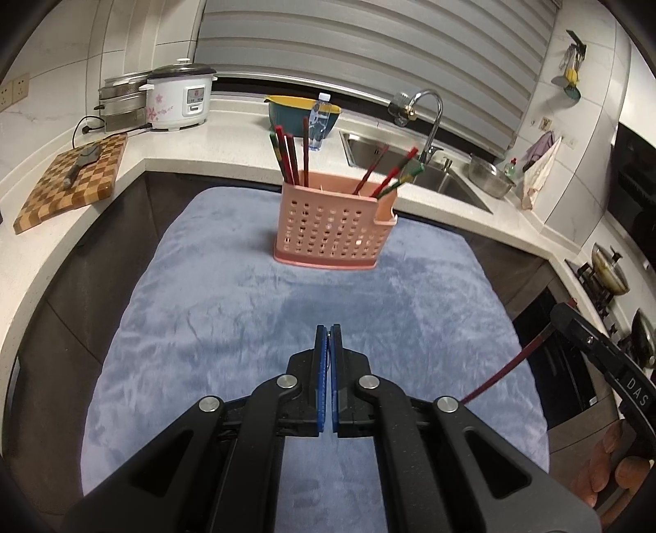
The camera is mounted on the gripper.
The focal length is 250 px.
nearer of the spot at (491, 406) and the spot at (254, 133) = the spot at (491, 406)
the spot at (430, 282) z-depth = 462 millimeters
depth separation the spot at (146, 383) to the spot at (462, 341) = 156 millimeters
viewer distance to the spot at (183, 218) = 450 millimeters
